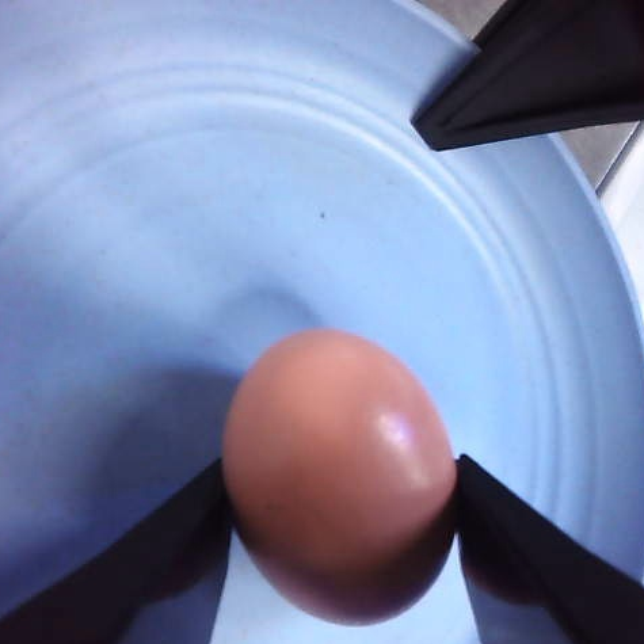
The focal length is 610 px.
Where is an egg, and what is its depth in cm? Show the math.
Pixel: (340, 476)
Endpoints: (301, 332), (380, 620)
Size in the image = sqrt((380 - 301)**2 + (620 - 332)**2) = 299 px
True size ~ 7.3 cm
Distance from the camera = focal length * true size / size in the image = 610 * 7.3 / 299 = 14.9 cm
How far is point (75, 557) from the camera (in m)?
0.177
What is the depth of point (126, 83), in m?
0.172
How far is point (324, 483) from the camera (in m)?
0.139
